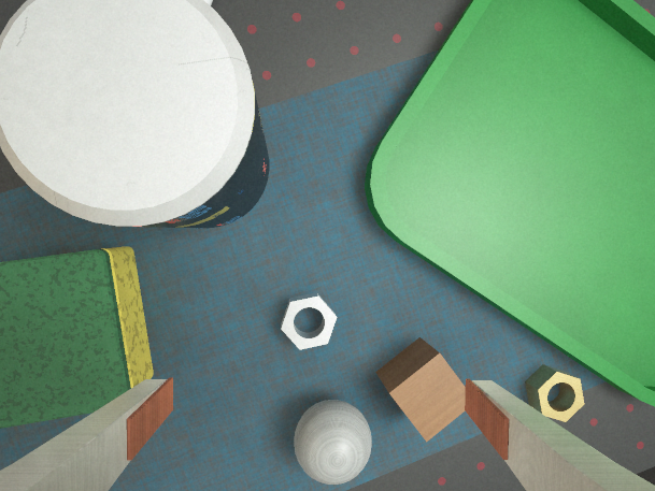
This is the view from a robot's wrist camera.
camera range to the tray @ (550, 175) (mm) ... 247
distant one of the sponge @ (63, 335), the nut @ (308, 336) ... nut
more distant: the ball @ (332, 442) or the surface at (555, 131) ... surface at (555, 131)
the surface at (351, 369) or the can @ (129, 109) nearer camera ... can @ (129, 109)
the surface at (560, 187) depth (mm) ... 247
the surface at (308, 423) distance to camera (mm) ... 213
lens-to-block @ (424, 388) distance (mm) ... 214
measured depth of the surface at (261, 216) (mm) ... 234
